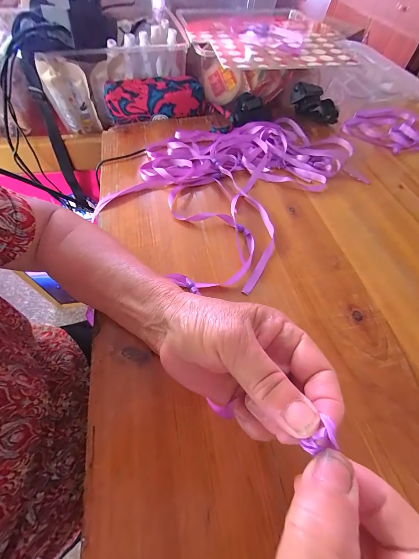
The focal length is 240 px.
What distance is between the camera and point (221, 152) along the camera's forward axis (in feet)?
1.292

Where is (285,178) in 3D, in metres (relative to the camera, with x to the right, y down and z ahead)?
(0.119, -0.156, 0.373)

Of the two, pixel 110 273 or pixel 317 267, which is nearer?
pixel 110 273

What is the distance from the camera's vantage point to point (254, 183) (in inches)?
14.73

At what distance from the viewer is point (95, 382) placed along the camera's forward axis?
226 millimetres

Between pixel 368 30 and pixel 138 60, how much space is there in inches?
91.77

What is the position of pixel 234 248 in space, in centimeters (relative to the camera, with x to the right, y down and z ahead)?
(3.1, -3.9, 30.1)

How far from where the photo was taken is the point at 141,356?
0.235 meters

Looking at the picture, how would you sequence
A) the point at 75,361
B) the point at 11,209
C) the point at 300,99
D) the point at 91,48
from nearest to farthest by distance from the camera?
the point at 11,209 → the point at 75,361 → the point at 91,48 → the point at 300,99

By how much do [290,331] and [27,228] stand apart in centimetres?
25.3

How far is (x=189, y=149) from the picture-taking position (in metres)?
0.389

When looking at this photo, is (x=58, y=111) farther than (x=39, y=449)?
Yes

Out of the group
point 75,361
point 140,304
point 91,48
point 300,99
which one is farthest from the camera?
point 300,99

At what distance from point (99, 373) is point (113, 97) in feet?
1.534

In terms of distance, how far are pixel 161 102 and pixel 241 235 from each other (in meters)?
0.334

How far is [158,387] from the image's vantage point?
0.726 ft

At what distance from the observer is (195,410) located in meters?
0.214

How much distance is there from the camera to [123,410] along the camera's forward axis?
0.698 feet

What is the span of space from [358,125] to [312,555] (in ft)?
2.013

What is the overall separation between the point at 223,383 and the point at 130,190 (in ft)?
1.052

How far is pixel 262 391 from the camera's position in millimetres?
124

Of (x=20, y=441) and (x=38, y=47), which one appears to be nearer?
(x=20, y=441)

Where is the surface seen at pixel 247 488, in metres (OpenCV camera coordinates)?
(0.029, 0.159, 0.184)
